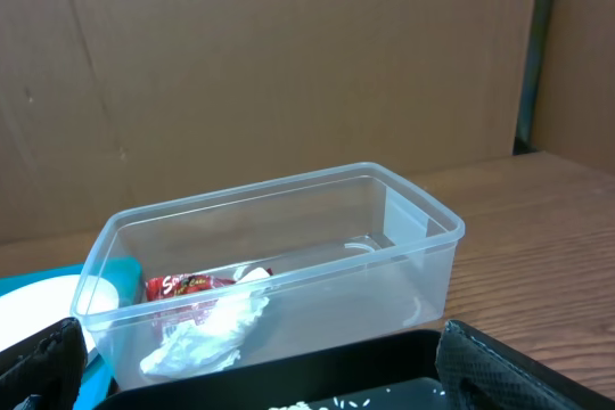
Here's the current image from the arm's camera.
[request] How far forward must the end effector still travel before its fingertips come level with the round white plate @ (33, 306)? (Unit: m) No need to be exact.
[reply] 0.26
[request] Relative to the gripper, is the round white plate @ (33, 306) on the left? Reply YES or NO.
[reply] YES
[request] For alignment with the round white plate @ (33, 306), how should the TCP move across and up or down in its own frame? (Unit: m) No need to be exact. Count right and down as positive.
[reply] (-0.26, 0.21)
